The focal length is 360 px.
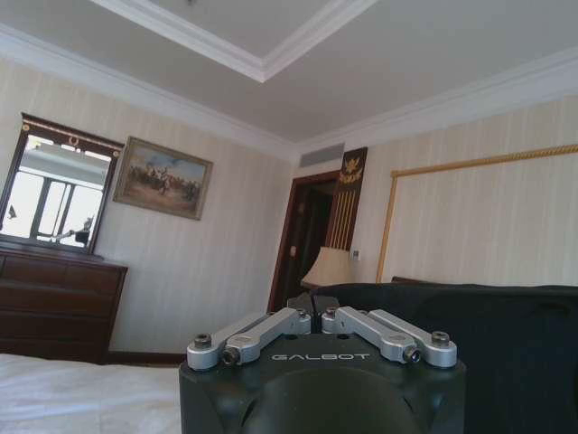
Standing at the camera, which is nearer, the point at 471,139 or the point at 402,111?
the point at 471,139

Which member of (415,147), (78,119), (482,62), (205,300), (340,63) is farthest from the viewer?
(205,300)

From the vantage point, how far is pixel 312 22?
2.142 m

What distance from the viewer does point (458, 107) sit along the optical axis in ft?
7.828

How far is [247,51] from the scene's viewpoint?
2.608m

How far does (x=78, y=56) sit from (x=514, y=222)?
3.414m

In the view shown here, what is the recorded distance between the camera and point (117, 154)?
3069mm

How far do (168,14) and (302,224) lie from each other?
2.308 meters

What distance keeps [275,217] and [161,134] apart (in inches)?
57.34

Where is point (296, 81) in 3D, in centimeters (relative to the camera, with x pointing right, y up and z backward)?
(4.2, 105.6, -268.1)

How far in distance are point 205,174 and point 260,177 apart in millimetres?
619

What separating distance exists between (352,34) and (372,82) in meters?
0.521

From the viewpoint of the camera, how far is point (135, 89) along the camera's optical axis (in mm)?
3197

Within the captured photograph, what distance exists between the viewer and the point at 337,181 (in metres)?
3.297

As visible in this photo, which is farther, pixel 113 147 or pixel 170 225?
pixel 170 225

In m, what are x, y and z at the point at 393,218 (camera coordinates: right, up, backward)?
(0.765, 0.024, -2.660)

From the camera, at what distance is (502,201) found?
2.002m

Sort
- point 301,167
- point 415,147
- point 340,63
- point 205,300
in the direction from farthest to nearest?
point 301,167 > point 205,300 > point 415,147 > point 340,63

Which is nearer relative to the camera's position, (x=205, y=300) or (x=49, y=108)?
(x=49, y=108)

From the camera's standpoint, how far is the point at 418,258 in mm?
2383

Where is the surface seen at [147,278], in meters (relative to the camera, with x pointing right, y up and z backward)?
(-1.319, -0.519, -3.255)

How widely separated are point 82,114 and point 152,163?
0.671m

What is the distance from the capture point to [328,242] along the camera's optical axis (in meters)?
3.216
